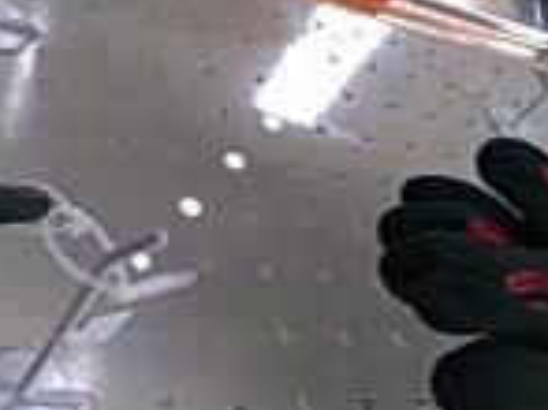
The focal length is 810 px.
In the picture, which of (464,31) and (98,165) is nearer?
(98,165)

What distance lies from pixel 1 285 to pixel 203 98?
0.155 meters

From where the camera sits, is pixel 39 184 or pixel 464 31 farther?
pixel 464 31

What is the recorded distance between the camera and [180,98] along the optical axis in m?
0.377

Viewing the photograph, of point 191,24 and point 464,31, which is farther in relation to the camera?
point 191,24

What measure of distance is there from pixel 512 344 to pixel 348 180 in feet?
0.606

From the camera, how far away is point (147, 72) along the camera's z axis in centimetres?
37.6

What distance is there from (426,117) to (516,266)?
0.246 metres

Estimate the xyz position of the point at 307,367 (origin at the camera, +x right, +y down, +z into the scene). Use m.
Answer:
(0.011, 0.063, 0.320)

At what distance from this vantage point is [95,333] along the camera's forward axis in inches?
8.35

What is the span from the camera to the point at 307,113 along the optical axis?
1.396 ft

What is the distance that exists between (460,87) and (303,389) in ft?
0.922

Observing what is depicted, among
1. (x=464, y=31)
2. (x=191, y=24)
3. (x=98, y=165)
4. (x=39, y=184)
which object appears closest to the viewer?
(x=39, y=184)

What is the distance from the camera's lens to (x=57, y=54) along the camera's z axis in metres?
0.350

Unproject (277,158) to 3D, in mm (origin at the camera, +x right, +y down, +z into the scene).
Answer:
(0, -22, 388)

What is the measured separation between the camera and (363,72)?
48.1 centimetres

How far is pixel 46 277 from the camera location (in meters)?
0.276

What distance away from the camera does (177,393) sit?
0.279 m

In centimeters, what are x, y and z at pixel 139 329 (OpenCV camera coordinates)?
(-4.9, 4.5, 28.6)

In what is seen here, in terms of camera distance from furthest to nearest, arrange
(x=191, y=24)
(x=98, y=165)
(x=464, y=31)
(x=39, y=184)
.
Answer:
(x=191, y=24) > (x=464, y=31) > (x=98, y=165) > (x=39, y=184)

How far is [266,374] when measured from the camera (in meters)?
0.306

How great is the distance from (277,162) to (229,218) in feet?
0.173

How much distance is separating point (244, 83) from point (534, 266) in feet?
0.632
